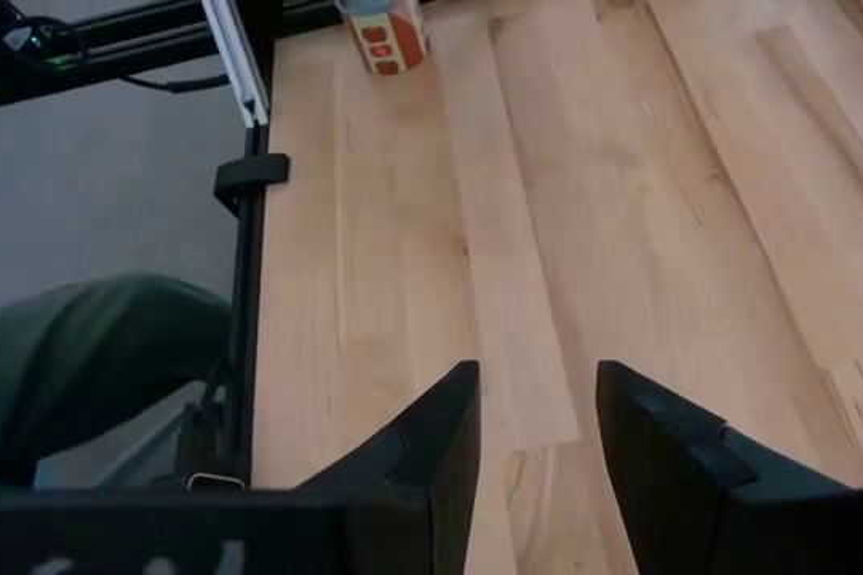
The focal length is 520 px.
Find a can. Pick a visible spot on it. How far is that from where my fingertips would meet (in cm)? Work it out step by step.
Where the fingertips would meet: pixel (546, 378), depth ≈ 10.9 cm
Can: pixel (384, 23), depth ≈ 40.4 cm
Forward = object depth − fingertip depth = 40.4 − 10.9 = 29.5 cm
Right of the fingertips ≈ -9.8 cm
Down from the fingertips ≈ -22.9 cm
Total distance = √(forward² + right² + down²) = √(29.5² + (-9.8)² + (-22.9)²) = 38.6 cm
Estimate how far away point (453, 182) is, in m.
0.383
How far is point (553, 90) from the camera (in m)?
0.410
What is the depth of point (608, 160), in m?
0.372
